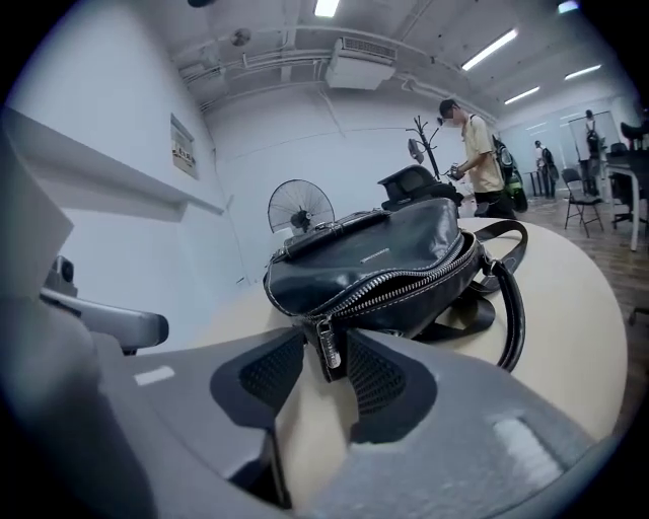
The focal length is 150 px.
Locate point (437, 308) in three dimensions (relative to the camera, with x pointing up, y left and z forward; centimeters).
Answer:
(-3.9, -8.4, 9.5)

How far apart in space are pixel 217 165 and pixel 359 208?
1807mm

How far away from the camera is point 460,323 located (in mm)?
110

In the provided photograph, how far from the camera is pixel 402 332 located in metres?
0.107

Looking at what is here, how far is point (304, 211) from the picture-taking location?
1.492 metres

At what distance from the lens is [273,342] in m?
0.080

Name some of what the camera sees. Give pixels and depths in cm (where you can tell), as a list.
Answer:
- bag (375, 257)
- zipper teeth (406, 280): 10.7 cm

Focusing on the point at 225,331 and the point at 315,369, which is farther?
the point at 225,331

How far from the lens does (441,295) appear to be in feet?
0.309

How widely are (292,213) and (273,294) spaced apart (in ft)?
4.850

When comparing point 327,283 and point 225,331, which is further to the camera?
point 225,331

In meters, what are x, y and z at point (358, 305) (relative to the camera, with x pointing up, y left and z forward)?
(-0.035, -0.023, 0.102)

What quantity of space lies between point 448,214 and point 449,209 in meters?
0.011

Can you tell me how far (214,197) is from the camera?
1273 millimetres

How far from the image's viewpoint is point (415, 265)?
0.386 feet

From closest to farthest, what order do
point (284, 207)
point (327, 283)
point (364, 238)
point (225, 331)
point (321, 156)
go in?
point (327, 283), point (364, 238), point (225, 331), point (284, 207), point (321, 156)

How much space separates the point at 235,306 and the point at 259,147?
1.910 meters

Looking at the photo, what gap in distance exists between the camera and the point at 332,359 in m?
0.102
